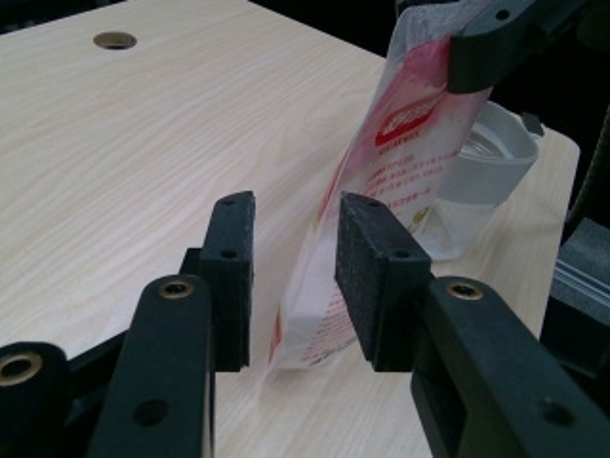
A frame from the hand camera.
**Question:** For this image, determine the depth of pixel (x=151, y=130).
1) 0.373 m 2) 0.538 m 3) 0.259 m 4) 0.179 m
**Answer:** 1) 0.373 m

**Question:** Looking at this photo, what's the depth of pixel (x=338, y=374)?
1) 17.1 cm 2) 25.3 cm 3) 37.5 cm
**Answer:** 2) 25.3 cm

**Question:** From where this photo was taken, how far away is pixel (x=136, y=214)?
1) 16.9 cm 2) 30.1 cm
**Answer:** 2) 30.1 cm

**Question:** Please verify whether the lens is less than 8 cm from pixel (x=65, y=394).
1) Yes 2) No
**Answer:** 1) Yes

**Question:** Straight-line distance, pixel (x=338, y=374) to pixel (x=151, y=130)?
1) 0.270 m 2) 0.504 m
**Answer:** 1) 0.270 m

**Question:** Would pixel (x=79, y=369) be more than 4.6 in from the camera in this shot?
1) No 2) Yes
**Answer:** 1) No

